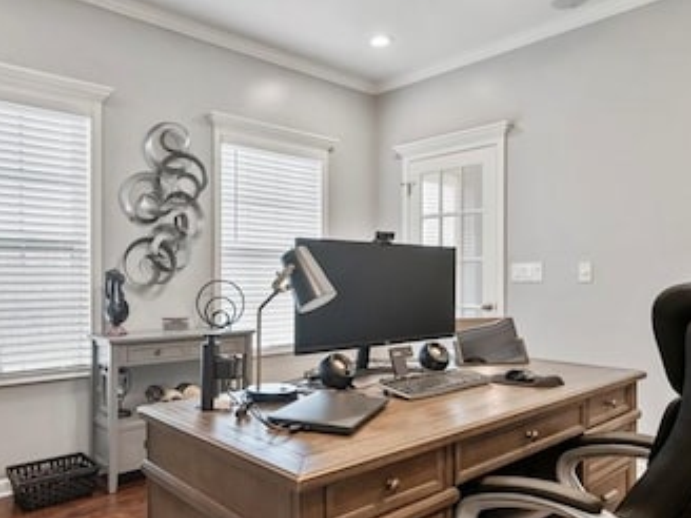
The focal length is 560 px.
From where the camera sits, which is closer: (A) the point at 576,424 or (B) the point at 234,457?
(B) the point at 234,457

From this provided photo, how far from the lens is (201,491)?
4.45 ft

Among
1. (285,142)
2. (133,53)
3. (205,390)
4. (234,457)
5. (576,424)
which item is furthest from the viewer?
(285,142)

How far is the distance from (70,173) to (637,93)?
136 inches

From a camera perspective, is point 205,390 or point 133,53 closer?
point 205,390

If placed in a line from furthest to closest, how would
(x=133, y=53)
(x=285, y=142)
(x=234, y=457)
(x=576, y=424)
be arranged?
1. (x=285, y=142)
2. (x=133, y=53)
3. (x=576, y=424)
4. (x=234, y=457)

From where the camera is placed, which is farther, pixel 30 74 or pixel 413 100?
pixel 413 100

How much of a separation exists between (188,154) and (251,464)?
287cm

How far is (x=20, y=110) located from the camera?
9.98 ft

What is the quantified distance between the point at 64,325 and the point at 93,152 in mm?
1040

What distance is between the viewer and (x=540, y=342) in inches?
155

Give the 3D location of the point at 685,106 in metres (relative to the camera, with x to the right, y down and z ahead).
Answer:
(1.94, -0.87, 3.39)

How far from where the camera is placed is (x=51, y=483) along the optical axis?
2.80 meters

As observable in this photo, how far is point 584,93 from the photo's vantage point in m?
3.82

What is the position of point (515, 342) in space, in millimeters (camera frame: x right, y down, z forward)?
(693, 350, 2370)

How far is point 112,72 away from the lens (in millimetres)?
3425

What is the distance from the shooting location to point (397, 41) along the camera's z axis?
4163 millimetres

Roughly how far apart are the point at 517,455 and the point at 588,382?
0.59 metres

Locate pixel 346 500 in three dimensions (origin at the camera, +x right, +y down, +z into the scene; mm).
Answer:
(-2, 520, 1193)

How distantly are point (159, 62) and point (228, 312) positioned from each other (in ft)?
5.72

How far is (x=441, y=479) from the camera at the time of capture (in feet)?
4.58

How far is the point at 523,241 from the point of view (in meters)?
4.07

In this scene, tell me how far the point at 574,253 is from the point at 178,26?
9.92 ft
